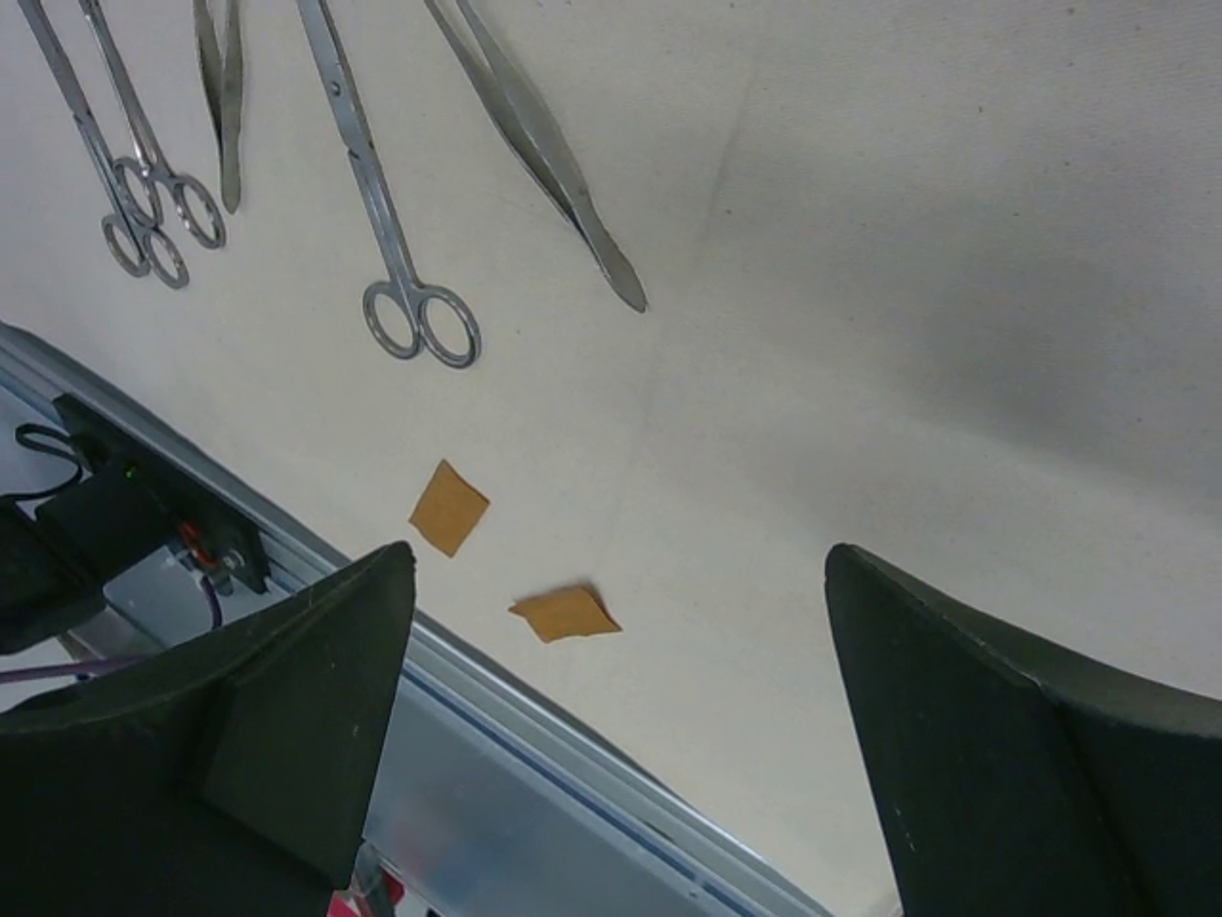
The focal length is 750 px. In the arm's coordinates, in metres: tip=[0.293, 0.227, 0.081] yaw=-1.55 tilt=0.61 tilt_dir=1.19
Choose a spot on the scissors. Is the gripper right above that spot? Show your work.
Scissors: at (405, 291)
Going straight down, the gripper lands at: (761, 407)
Error right in the image ≈ -0.128 m
Error up in the image ≈ 0.003 m
Image right, in the arm's axes = (cos(yaw), sin(yaw)) = (cos(-1.55), sin(-1.55)) = (0.021, -1.000)
Image up, in the arm's axes = (-sin(yaw), cos(yaw)) = (1.000, 0.021)
Move = error right × image right + error up × image up = -0.128 × (0.021, -1.000) + 0.003 × (1.000, 0.021) = (0.000, 0.128) m
Goal = tip + move = (0.293, 0.227) + (0.000, 0.128) = (0.293, 0.355) m
Length of the move = √(0.000² + 0.128²) = 0.128 m
Lined up (within 0.02 m)? 0.128 ≥ 0.02, so no
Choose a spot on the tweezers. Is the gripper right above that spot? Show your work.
Tweezers: at (516, 106)
Going straight down, the gripper lands at: (761, 407)
Error right in the image ≈ -0.070 m
Error up in the image ≈ 0.066 m
Image right, in the arm's axes = (cos(yaw), sin(yaw)) = (cos(-1.55), sin(-1.55)) = (0.021, -1.000)
Image up, in the arm's axes = (-sin(yaw), cos(yaw)) = (1.000, 0.021)
Move = error right × image right + error up × image up = -0.070 × (0.021, -1.000) + 0.066 × (1.000, 0.021) = (0.065, 0.071) m
Goal = tip + move = (0.293, 0.227) + (0.065, 0.071) = (0.358, 0.298) m
Length of the move = √(0.065² + 0.071²) = 0.096 m
Lined up (within 0.02 m)? 0.096 ≥ 0.02, so no
